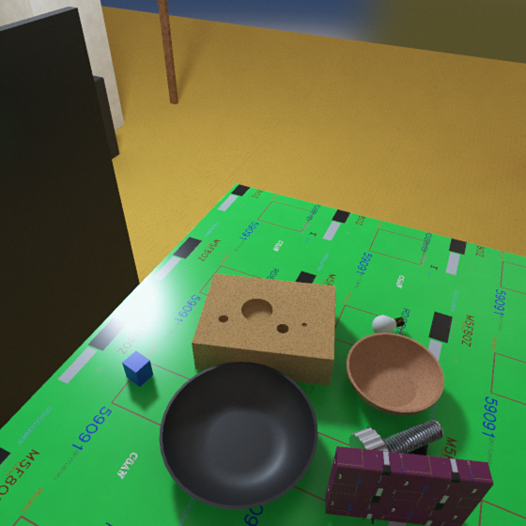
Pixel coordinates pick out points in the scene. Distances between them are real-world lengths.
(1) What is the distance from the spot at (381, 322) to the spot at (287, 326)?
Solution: approximately 12 centimetres
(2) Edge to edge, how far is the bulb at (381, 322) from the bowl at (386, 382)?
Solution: approximately 2 centimetres
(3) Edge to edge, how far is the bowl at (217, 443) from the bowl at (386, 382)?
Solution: approximately 5 centimetres
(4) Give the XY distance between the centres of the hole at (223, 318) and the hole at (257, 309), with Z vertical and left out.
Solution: approximately 4 centimetres
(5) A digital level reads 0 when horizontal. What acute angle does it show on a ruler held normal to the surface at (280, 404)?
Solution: approximately 56°
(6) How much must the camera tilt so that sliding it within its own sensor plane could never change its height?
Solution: approximately 49°
